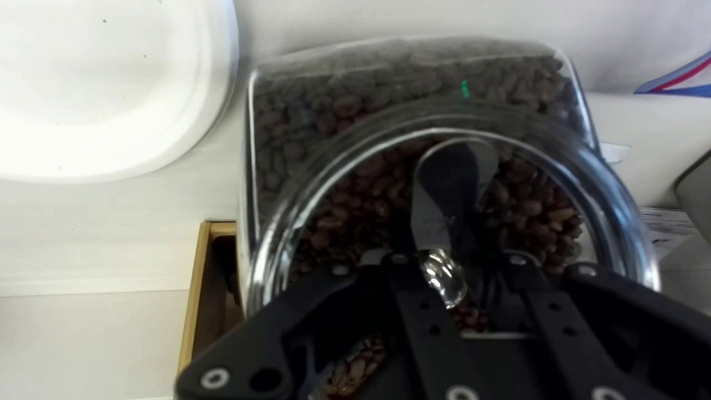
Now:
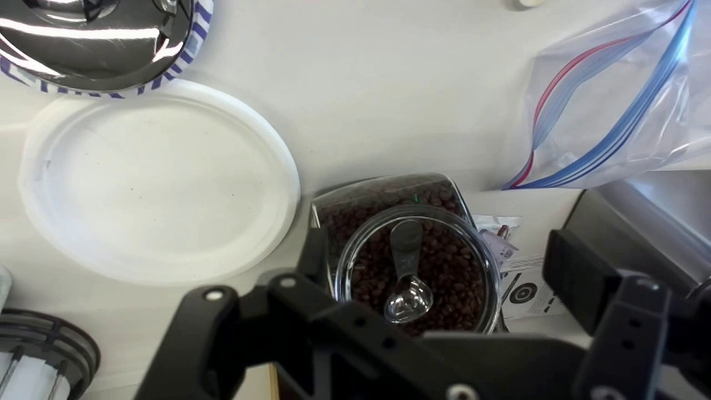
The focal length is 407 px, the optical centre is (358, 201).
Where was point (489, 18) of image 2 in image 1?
out of view
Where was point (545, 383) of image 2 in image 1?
on the gripper
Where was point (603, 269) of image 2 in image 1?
on the gripper
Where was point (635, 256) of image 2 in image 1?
out of view
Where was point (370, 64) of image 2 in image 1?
out of view
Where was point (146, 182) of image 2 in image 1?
out of view
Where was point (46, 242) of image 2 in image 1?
out of view
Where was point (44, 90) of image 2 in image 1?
out of view
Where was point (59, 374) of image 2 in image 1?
out of view
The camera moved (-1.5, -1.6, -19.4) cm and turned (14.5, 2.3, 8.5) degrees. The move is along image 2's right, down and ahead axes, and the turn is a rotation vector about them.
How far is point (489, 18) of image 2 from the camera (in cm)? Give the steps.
Same point in image 1: out of view, so can't triangulate
Depth ≈ 34.9 cm
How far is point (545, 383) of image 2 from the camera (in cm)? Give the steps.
Same point in image 1: it moves with the camera, so can't triangulate
Depth ≈ 8.2 cm
